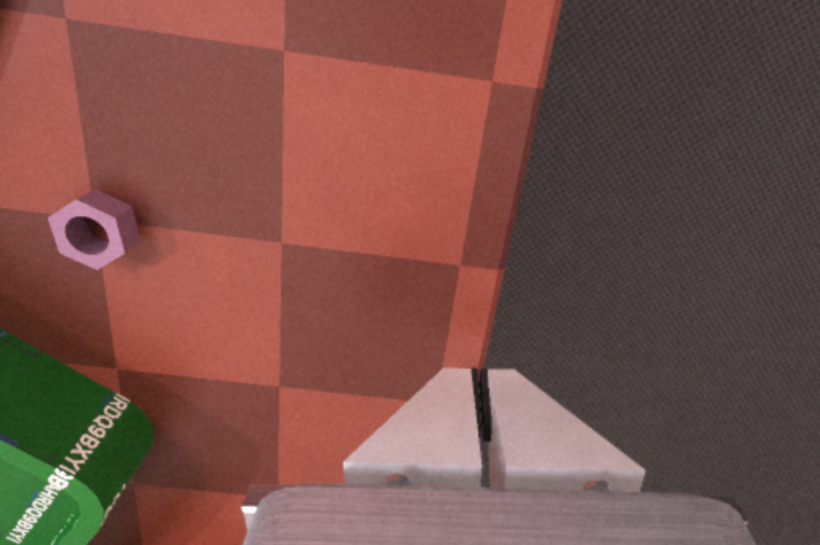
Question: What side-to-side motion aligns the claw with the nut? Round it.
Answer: Left 0.10 m

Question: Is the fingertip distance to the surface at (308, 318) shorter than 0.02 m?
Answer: No

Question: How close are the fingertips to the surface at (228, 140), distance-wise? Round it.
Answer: Around 0.09 m

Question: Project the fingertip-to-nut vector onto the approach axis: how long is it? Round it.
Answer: Around 0.01 m

